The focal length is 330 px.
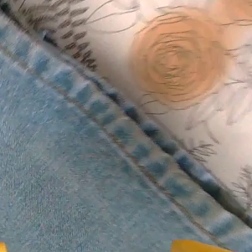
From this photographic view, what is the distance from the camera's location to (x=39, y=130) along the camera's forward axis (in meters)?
0.158

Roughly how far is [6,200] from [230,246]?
0.118m

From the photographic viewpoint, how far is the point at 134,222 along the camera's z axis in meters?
0.157

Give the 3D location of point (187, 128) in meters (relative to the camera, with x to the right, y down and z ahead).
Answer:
(0.027, 0.001, 0.150)

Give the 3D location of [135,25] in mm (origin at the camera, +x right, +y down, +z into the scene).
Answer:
(4, -44, 145)

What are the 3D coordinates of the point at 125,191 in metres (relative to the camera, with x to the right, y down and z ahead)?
(-0.001, 0.030, 0.153)

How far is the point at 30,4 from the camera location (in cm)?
15.5

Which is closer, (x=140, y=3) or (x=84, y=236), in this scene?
(x=140, y=3)

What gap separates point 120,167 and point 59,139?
0.033m

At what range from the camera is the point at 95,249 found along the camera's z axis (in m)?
0.175

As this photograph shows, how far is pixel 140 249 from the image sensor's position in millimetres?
161

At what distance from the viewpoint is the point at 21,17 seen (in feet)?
0.511

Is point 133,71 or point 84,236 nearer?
point 133,71

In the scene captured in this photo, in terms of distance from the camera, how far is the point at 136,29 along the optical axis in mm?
146

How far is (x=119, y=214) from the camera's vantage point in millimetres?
160

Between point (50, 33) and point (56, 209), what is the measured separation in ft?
0.302

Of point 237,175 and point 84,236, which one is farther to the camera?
point 84,236

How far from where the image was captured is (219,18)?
0.449 feet

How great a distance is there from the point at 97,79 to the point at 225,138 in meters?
0.061

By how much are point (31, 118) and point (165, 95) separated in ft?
0.213

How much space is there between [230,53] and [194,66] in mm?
15
